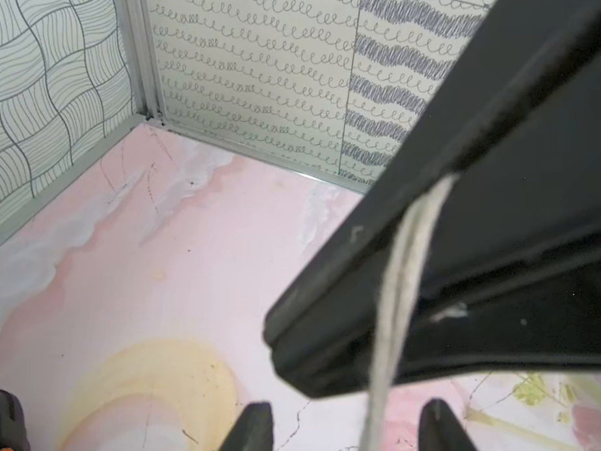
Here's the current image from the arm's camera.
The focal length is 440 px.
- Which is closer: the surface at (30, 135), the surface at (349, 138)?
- the surface at (30, 135)
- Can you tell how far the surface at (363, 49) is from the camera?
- roughly 0.559 m
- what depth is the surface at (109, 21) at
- roughly 0.633 m
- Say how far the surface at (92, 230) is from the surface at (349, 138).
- roughly 0.366 m
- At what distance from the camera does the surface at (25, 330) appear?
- roughly 0.484 m
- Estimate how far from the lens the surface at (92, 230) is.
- roughly 0.569 m
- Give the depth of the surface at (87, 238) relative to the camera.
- roughly 0.561 m
